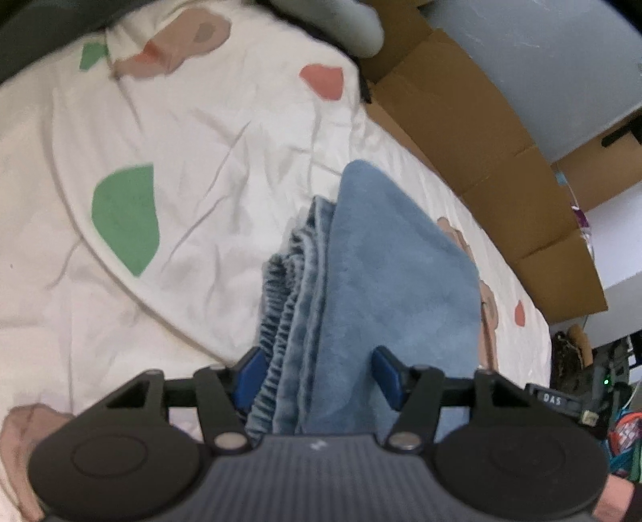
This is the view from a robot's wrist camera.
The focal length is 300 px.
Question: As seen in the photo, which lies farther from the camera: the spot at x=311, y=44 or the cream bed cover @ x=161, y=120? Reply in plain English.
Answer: The farther one is the spot at x=311, y=44.

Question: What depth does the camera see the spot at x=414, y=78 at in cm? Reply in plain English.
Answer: About 45.6 cm.

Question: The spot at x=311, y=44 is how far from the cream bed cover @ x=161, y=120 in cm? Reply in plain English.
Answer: The distance is about 21.8 cm.

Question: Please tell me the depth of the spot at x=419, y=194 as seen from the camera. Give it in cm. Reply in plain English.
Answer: I'd estimate 37.7 cm.

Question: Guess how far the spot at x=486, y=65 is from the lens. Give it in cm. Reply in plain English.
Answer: Depth: 41.0 cm.

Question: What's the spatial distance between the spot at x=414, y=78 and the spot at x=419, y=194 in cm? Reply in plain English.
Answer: Roughly 29.0 cm.

